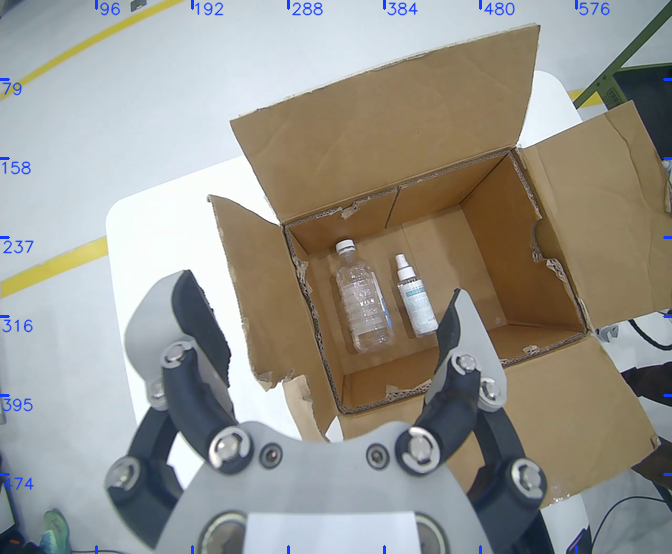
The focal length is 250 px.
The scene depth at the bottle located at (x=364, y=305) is 39.1 centimetres.
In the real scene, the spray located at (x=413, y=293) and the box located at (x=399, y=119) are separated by 24.2 centimetres, point to point.
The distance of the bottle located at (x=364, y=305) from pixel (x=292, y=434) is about 25.8 centimetres.
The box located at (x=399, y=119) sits 24.6 centimetres from the camera.
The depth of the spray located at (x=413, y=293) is 39.4 centimetres.
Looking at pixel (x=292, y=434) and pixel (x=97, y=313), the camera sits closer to pixel (x=292, y=434).
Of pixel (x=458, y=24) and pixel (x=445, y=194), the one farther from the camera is pixel (x=458, y=24).
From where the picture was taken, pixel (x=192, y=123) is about 122.5 centimetres away.
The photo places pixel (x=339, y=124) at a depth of 23.7 centimetres.
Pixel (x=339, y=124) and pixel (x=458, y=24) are 162.2 centimetres apart.
